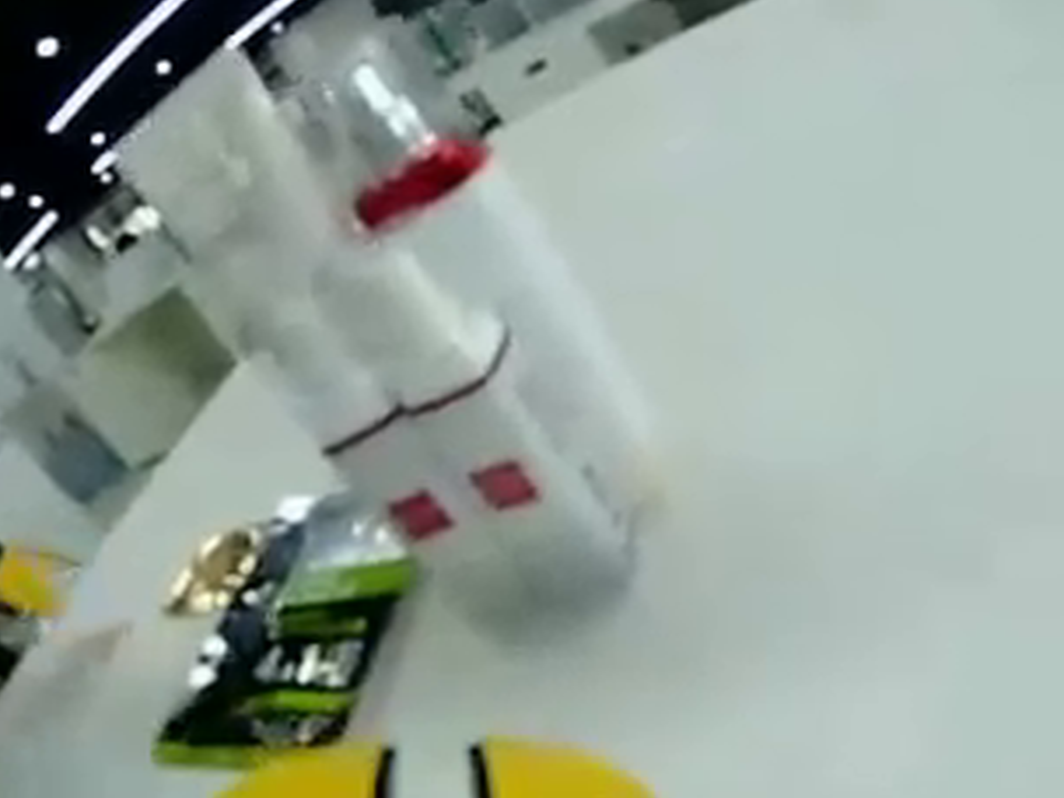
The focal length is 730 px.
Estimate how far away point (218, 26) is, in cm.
487.5
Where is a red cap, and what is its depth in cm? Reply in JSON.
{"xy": [449, 162], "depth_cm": 18.1}
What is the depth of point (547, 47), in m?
2.036
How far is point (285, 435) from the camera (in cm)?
49.9
